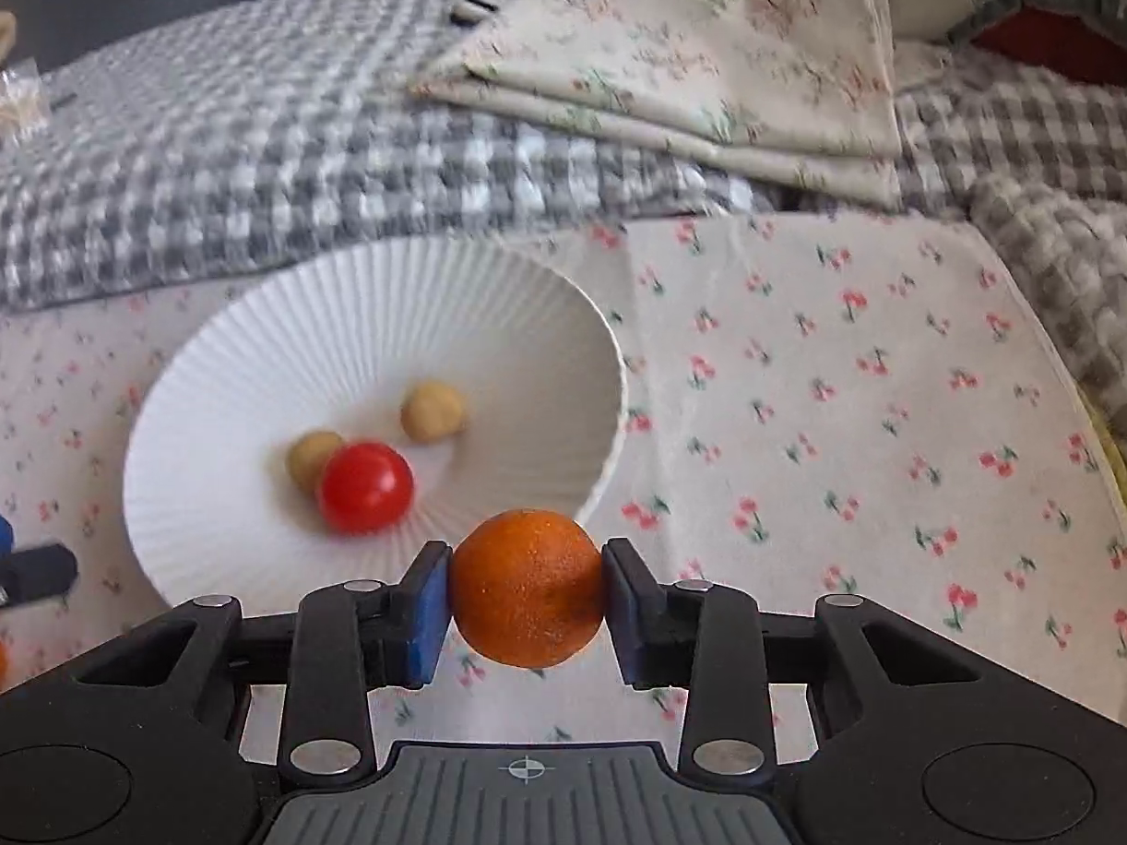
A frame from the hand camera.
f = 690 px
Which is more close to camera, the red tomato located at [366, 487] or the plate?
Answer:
red tomato
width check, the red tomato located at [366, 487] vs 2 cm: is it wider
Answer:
Yes
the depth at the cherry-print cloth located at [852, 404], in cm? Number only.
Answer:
28.3
